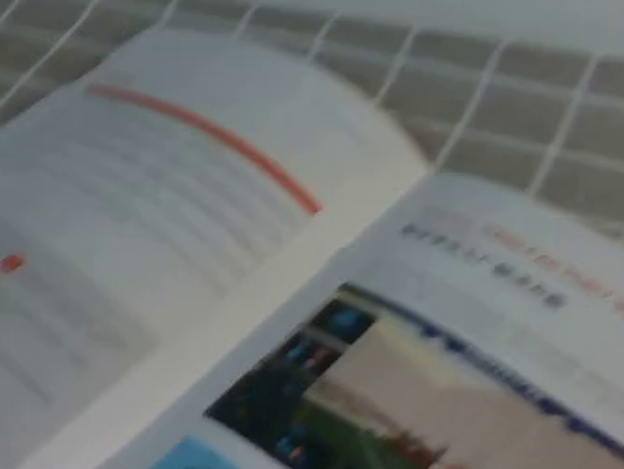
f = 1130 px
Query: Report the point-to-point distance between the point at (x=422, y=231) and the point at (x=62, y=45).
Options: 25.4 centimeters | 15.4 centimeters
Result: 25.4 centimeters
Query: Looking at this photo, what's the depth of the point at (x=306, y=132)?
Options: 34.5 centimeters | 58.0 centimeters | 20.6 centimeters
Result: 58.0 centimeters
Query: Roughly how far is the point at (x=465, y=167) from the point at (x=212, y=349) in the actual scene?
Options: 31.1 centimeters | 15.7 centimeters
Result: 15.7 centimeters
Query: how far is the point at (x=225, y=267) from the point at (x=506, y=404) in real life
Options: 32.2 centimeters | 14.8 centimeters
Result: 14.8 centimeters
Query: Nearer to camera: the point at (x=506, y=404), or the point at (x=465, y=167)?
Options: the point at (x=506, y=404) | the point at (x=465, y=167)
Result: the point at (x=506, y=404)
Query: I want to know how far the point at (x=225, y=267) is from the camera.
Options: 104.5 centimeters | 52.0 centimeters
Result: 52.0 centimeters
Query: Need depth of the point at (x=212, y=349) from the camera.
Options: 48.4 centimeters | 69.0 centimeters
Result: 48.4 centimeters
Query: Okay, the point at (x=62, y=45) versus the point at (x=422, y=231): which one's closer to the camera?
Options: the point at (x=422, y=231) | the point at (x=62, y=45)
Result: the point at (x=422, y=231)
